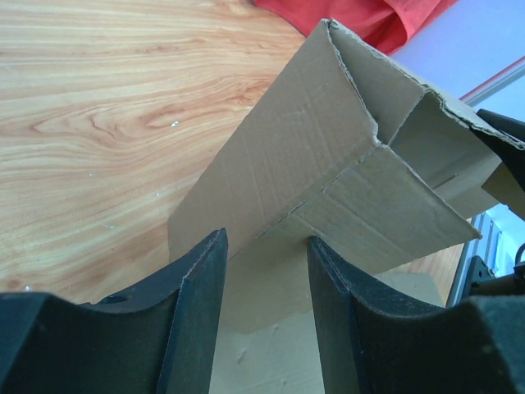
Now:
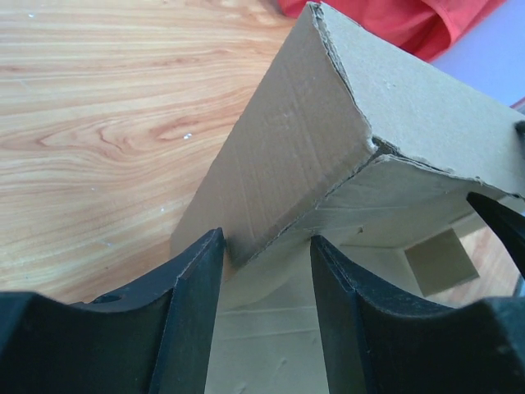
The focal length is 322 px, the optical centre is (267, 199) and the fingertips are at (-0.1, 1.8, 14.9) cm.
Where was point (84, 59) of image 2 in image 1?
[68, 44]
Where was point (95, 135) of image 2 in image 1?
[87, 121]
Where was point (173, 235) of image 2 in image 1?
[170, 218]
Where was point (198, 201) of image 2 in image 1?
[201, 186]
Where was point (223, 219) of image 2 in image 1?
[230, 202]
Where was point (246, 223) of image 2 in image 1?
[257, 205]
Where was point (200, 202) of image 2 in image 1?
[204, 187]
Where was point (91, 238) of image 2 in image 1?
[94, 222]
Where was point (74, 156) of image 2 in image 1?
[69, 142]
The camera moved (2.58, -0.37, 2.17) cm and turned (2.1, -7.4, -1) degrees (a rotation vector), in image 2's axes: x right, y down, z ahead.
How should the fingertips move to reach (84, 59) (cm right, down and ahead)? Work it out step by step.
Match in image 1: (68, 44)
Lens distortion: small
With the camera's turn undone = (68, 44) rotated by (-2.1, 7.4, 1) degrees = (126, 65)
Shift in x = 126 - 84 = 42 px
Pixels from centre = 126 - 267 = -141 px
Depth = (focal length * move right - pixels from centre * move ahead) / shift = (322 * 2.58 - (-141) * 2.17) / 42 = (830.76 - (-305.97)) / 42 = 1136.73 / 42 = 27.1 cm
Right of the camera: about -15.6 cm
Down from the camera: about -12.0 cm
From the fingertips = (right, down, depth) - fingertips = (-15.6, -12.0, 27.1) - (-0.1, 1.8, 14.9) = (-15.5, -13.8, 12.2) cm
Between the fingers? no
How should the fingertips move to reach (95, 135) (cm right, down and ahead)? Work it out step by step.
Match in image 1: (87, 121)
Lens distortion: small
With the camera's turn undone = (87, 121) rotated by (-2.1, 7.4, 1) degrees = (141, 135)
Shift in x = 141 - 95 = 46 px
Pixels from centre = 141 - 267 = -126 px
Depth = (focal length * move right - pixels from centre * move ahead) / shift = (322 * 2.58 - (-126) * 2.17) / 46 = (830.76 - (-273.42)) / 46 = 1104.18 / 46 = 24.0 cm
Right of the camera: about -13.0 cm
Down from the camera: about -4.9 cm
From the fingertips = (right, down, depth) - fingertips = (-13.0, -4.9, 24.0) - (-0.1, 1.8, 14.9) = (-12.9, -6.7, 9.1) cm
Between the fingers? no
